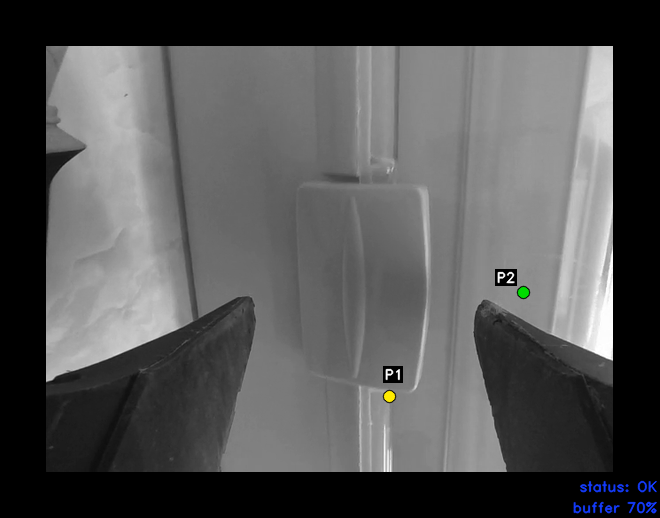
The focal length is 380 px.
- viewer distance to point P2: 0.151 m
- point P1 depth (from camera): 0.182 m
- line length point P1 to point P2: 0.079 m
